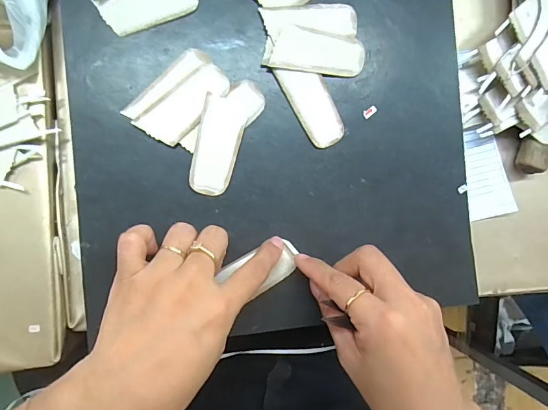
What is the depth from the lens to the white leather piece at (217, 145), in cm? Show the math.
Edges: (228, 98), (203, 194)
Real span parallel to the image plane ≈ 7.4 cm
Span in the image = √((228 - 203)² + (194 - 98)²) = 99 px
Focal length ≈ 380 px
Depth = focal length · real span / span in the image = 380 · 7.4 / 99 = 28.4 cm
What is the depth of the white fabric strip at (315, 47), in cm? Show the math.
Edges: (269, 39), (365, 52)
Real span parallel to the image plane ≈ 7.4 cm
Span in the image = √((365 - 269)² + (52 - 39)²) = 97 px
Depth = focal length · real span / span in the image = 380 · 7.4 / 97 = 29.0 cm
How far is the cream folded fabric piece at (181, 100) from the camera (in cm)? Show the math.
Edges: (149, 135), (226, 76)
Real span parallel to the image plane ≈ 7.2 cm
Span in the image = √((226 - 149)² + (135 - 76)²) = 97 px
Depth = focal length · real span / span in the image = 380 · 7.2 / 97 = 28.2 cm
